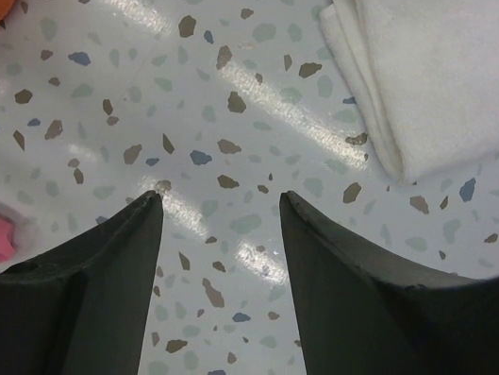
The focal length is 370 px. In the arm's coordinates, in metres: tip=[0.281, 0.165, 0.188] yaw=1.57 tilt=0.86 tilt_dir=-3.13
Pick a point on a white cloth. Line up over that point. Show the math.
White cloth: pixel (420, 25)
Spot straight below the gripper: (225, 170)
Offset right in the picture ~ 0.153 m
Offset up in the picture ~ 0.116 m
Picture right, in the arm's axes = (cos(yaw), sin(yaw)) = (cos(1.57), sin(1.57)) = (0.001, 1.000)
Picture up, in the arm's axes = (-sin(yaw), cos(yaw)) = (-1.000, 0.001)
Move = offset right * picture right + offset up * picture up = 0.153 * (0.001, 1.000) + 0.116 * (-1.000, 0.001) = (-0.116, 0.153) m
Target = tip + move = (0.281, 0.165) + (-0.116, 0.153) = (0.165, 0.318) m
Length of the move = sqrt((-0.116)**2 + 0.153**2) = 0.192 m
Lined up before moving (within 0.02 m)? 0.192 >= 0.02, so no
